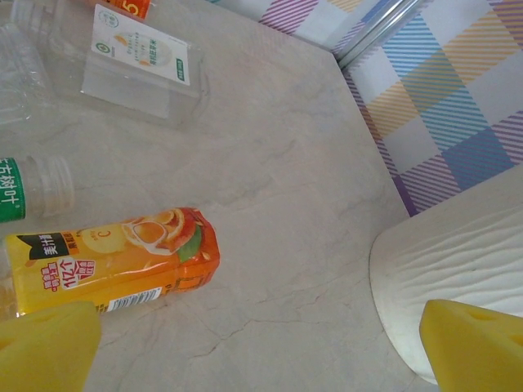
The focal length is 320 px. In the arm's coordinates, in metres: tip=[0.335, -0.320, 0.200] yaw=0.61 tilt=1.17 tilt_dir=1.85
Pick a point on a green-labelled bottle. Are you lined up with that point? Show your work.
Green-labelled bottle: pixel (24, 188)
Going straight down, the gripper lands at: (96, 373)
Gap right in the image ≈ -0.078 m
Gap up in the image ≈ 0.090 m
Image right, in the arm's axes = (cos(yaw), sin(yaw)) = (cos(0.61), sin(0.61)) = (0.820, 0.573)
Image up, in the arm's axes = (-sin(yaw), cos(yaw)) = (-0.573, 0.820)
Move = gap right · image right + gap up · image up = -0.078 · (0.820, 0.573) + 0.090 · (-0.573, 0.820) = (-0.116, 0.029) m
Goal = tip + move = (0.335, -0.320) + (-0.116, 0.029) = (0.219, -0.291) m
Distance to move = √((-0.116)² + 0.029²) = 0.120 m
Lined up (within 0.02 m)? 0.120 ≥ 0.02, so no
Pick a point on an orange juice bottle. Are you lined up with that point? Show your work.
Orange juice bottle: pixel (114, 261)
Going straight down, the gripper lands at: (96, 373)
Gap right in the image ≈ -0.019 m, after correcting for the viewing angle (in raw pixels, the point is right of the landing spot)
Gap up in the image ≈ 0.053 m
Image right, in the arm's axes = (cos(yaw), sin(yaw)) = (cos(0.61), sin(0.61)) = (0.820, 0.573)
Image up, in the arm's axes = (-sin(yaw), cos(yaw)) = (-0.573, 0.820)
Move = gap right · image right + gap up · image up = -0.019 · (0.820, 0.573) + 0.053 · (-0.573, 0.820) = (-0.046, 0.033) m
Goal = tip + move = (0.335, -0.320) + (-0.046, 0.033) = (0.289, -0.287) m
Distance to move = √((-0.046)² + 0.033²) = 0.057 m
Lined up (within 0.02 m)? 0.057 ≥ 0.02, so no
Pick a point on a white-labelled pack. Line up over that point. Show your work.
White-labelled pack: pixel (139, 49)
Going straight down, the gripper lands at: (96, 373)
Gap right in the image ≈ -0.047 m, after correcting for the viewing angle (in raw pixels, the point is right of the landing spot)
Gap up in the image ≈ 0.251 m
Image right, in the arm's axes = (cos(yaw), sin(yaw)) = (cos(0.61), sin(0.61)) = (0.820, 0.573)
Image up, in the arm's axes = (-sin(yaw), cos(yaw)) = (-0.573, 0.820)
Move = gap right · image right + gap up · image up = -0.047 · (0.820, 0.573) + 0.251 · (-0.573, 0.820) = (-0.182, 0.179) m
Goal = tip + move = (0.335, -0.320) + (-0.182, 0.179) = (0.153, -0.141) m
Distance to move = √((-0.182)² + 0.179²) = 0.255 m
Already lined up (within 0.02 m)? 0.255 ≥ 0.02, so no
